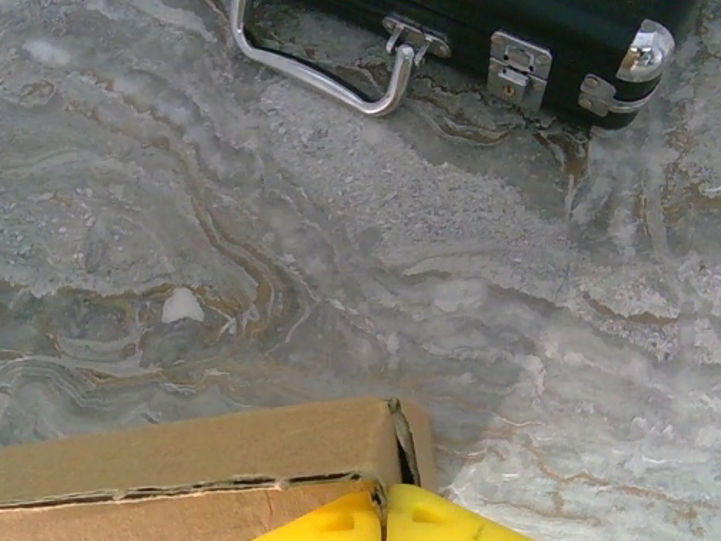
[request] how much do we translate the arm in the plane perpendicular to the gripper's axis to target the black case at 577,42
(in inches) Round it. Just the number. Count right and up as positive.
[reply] (3, 3)
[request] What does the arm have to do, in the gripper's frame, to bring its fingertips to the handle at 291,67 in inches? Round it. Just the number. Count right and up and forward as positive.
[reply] (-2, 2, 9)
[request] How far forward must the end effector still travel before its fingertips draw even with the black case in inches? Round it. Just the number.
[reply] 6
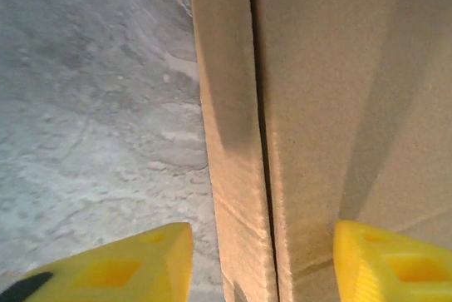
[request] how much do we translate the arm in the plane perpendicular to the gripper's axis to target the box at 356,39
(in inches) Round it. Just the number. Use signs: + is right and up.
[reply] (1, 2)
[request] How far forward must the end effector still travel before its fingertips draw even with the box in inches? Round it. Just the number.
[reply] 1
